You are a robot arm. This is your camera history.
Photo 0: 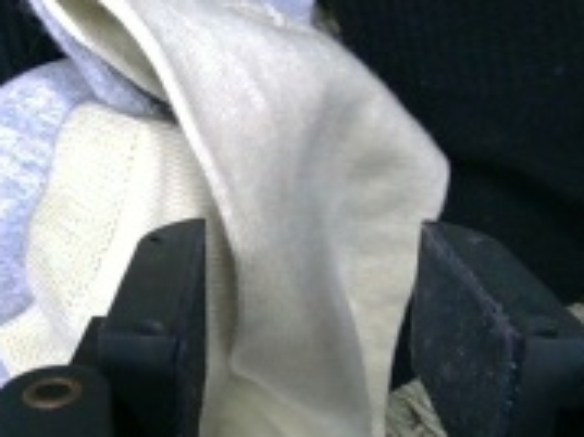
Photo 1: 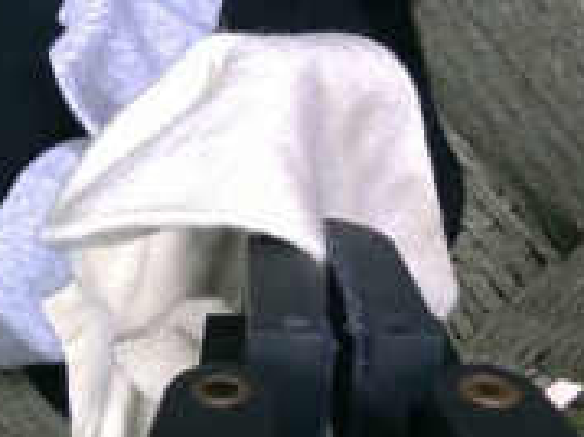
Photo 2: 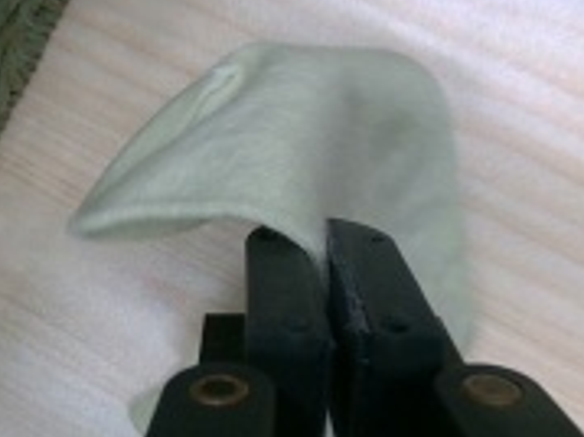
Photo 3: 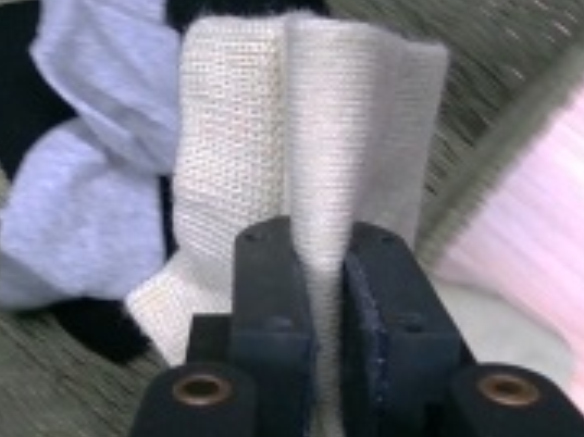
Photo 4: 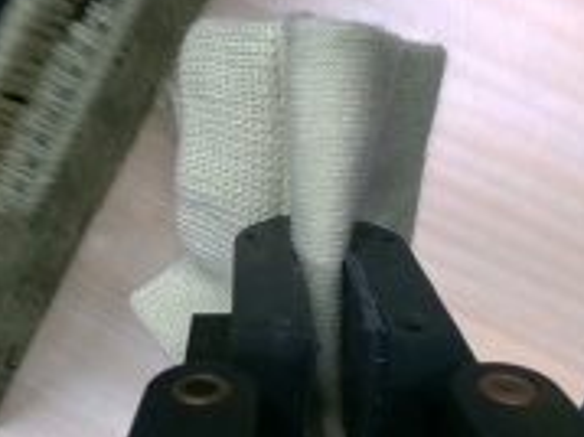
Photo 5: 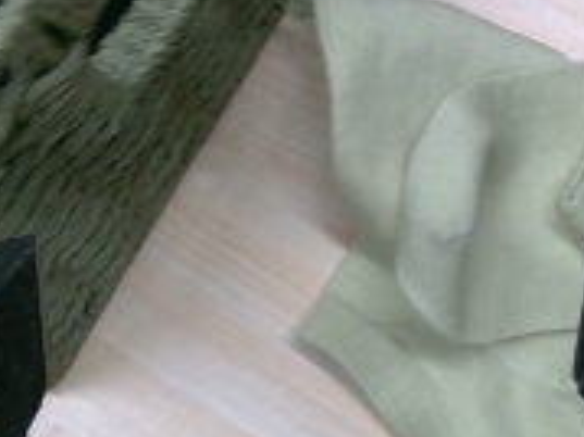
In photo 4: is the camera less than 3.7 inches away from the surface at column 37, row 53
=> no
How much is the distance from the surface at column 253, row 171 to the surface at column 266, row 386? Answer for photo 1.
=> Measured in 3D, the distance from the surface at column 253, row 171 to the surface at column 266, row 386 is 2.1 inches.
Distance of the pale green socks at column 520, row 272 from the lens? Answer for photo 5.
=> The photo places the pale green socks at column 520, row 272 at a depth of 8.7 inches.
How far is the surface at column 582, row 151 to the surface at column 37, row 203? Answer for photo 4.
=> The straight-line distance between the surface at column 582, row 151 and the surface at column 37, row 203 is 7.7 inches.
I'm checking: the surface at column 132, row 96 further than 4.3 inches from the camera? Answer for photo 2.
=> yes
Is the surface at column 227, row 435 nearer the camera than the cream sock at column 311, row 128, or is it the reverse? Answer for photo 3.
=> Between the surface at column 227, row 435 and the cream sock at column 311, row 128, the one that comes first in depth is the surface at column 227, row 435.
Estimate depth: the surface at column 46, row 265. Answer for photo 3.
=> The photo places the surface at column 46, row 265 at a depth of 12.3 inches.
